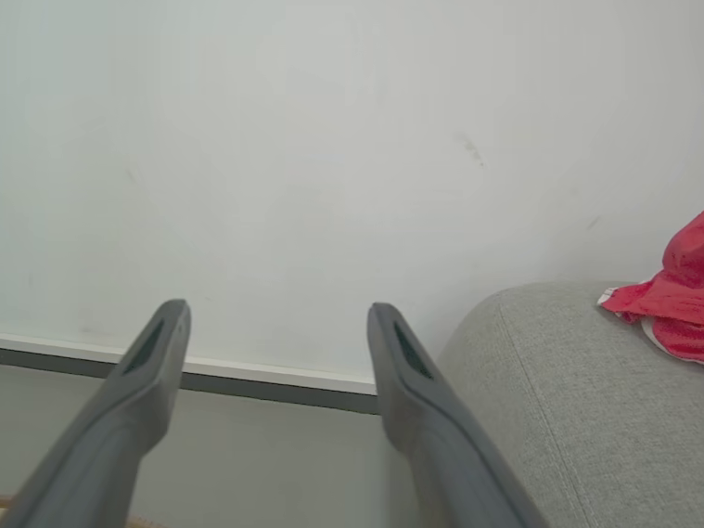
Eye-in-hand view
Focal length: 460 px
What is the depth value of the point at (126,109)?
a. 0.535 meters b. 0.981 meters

a.

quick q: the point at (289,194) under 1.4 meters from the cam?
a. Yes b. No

a.

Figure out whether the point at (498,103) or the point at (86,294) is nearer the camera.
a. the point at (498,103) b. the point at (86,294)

a.

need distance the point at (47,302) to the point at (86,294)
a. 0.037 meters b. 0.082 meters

b.

